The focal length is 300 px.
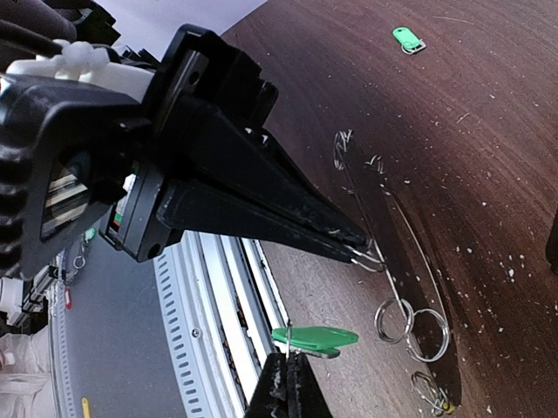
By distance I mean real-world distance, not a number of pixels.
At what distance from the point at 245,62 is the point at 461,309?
8.66 inches

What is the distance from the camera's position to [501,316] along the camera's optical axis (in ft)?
0.558

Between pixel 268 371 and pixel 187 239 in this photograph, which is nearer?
pixel 268 371

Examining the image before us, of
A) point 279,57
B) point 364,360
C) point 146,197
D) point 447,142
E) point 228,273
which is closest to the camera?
point 146,197

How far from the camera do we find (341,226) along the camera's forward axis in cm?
11.1

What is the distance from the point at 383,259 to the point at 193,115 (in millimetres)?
195

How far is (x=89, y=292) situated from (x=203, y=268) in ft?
0.945

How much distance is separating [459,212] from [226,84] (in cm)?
20.5

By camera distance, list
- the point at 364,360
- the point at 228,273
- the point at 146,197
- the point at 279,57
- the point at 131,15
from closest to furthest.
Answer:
the point at 146,197 < the point at 364,360 < the point at 228,273 < the point at 279,57 < the point at 131,15

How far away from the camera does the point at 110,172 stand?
0.064 m

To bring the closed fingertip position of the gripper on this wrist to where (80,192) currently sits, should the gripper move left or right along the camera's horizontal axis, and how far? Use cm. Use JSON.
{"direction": "left", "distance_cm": 4.6}

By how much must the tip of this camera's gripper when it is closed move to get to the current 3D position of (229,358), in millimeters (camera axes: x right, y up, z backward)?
(-56, -99, -179)

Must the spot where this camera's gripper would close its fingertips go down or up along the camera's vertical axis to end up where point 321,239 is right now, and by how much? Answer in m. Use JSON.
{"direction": "up", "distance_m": 0.042}

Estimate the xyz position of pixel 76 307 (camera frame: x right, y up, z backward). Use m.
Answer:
(-0.396, -0.194, -0.451)

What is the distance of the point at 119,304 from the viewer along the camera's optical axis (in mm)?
382

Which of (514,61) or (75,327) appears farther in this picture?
(75,327)

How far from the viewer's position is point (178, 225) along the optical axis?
108 millimetres

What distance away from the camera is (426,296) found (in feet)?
0.678

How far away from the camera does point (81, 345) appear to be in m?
0.406

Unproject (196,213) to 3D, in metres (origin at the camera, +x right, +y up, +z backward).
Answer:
(-0.032, -0.003, -0.106)

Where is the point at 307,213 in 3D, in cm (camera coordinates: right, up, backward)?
(0.9, -0.3, -10.8)

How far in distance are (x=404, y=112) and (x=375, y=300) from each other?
0.185 metres

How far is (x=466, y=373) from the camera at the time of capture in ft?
0.551

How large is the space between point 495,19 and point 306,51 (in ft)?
0.877

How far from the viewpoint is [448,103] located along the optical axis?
9.95 inches

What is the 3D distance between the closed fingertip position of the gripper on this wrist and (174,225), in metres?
0.066

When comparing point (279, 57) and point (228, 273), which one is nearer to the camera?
point (228, 273)
